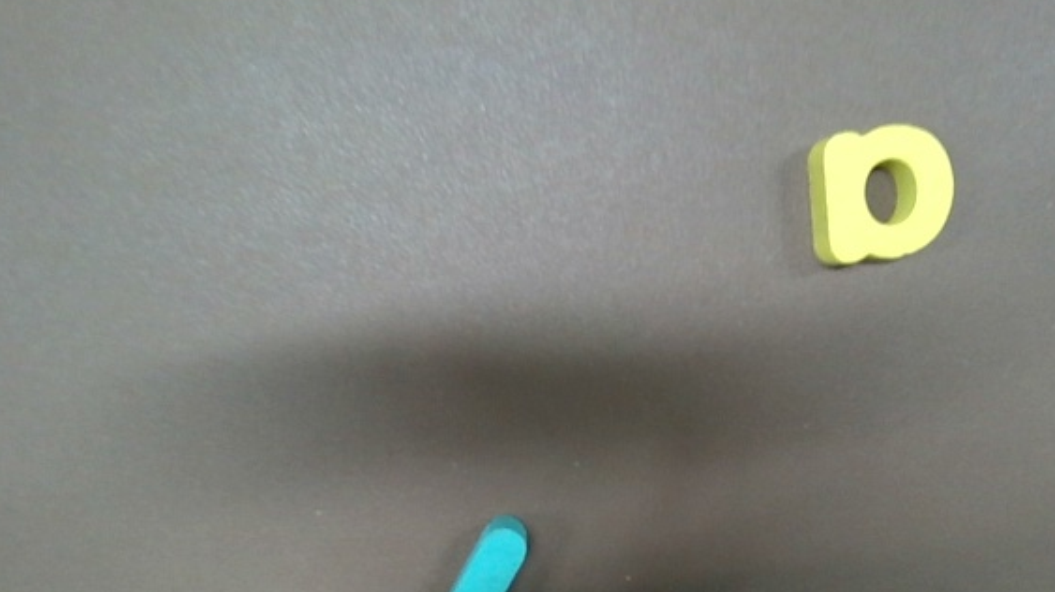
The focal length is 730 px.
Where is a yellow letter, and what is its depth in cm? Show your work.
Position in the image: (849, 236)
Endpoints: (813, 200), (952, 185)
Size in the image = sqrt((952 - 813)^2 + (200 - 185)^2) = 140 px
Real size ≈ 2.7 cm
Distance = focal length * real size / size in the image = 730 * 2.7 / 140 = 14.1 cm
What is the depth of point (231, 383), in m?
0.140
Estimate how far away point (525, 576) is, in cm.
15.2
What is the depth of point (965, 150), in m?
0.143
